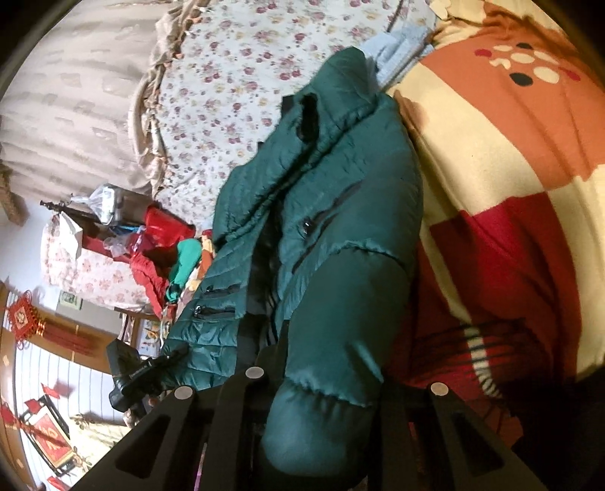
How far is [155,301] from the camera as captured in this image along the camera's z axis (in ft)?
2.612

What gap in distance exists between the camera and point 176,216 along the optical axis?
3.079 ft

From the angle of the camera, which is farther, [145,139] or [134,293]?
[134,293]

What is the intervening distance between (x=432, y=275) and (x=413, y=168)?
0.255ft

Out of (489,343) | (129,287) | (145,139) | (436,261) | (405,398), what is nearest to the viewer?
(405,398)

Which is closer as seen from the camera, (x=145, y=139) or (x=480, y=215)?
(x=480, y=215)

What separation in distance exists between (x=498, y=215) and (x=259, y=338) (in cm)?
23.8

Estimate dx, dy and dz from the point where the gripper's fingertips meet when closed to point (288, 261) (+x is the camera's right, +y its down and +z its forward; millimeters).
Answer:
(-20, -44, 134)

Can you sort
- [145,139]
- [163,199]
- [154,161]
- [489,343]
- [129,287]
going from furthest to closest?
[129,287] > [163,199] > [154,161] > [145,139] > [489,343]

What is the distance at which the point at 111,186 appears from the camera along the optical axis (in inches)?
36.90

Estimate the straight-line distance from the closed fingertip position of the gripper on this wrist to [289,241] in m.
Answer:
0.162

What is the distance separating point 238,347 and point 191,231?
0.865 m

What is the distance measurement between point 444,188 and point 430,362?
0.427 feet

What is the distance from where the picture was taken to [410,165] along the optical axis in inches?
5.63

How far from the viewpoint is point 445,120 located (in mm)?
161

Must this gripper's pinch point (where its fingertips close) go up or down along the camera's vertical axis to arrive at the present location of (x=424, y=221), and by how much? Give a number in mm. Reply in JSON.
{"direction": "up", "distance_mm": 73}

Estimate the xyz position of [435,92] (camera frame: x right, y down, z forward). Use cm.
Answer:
(15.0, -20.2, 17.9)

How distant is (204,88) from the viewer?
47.4cm

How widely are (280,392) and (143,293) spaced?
72.80 inches

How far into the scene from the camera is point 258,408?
0.067m

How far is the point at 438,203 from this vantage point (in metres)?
0.154

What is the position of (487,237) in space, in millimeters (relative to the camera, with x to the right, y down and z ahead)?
(120, -20, 118)

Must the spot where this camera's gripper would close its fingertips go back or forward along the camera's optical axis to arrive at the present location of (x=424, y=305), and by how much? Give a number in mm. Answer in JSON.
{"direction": "forward", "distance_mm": 24}

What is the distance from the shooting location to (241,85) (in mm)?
455

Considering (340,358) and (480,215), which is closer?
(340,358)

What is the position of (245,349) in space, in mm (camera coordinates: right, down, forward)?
(-59, 81, 218)

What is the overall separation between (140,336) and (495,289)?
5.917ft
